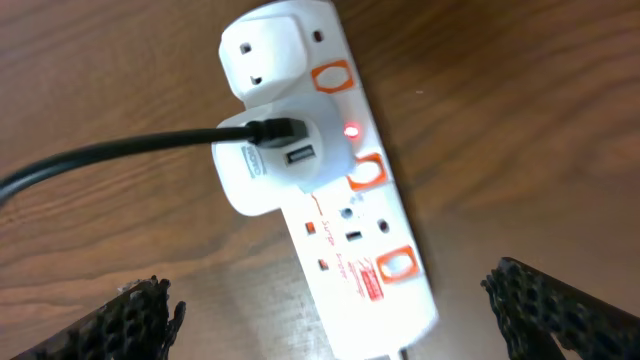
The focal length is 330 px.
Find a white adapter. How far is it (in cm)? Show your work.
Pixel: (285, 55)
Endpoints: (241, 211), (387, 161)
Span in pixels = sqrt((387 - 241)^2 + (211 - 161)^2) = 154 px
Actual span ≈ 8.3 cm
Depth = focal length * actual span / span in pixels = 330 * 8.3 / 154 = 17.8 cm
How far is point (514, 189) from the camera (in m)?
0.186
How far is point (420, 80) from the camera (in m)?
0.190
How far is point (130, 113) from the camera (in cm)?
23.2
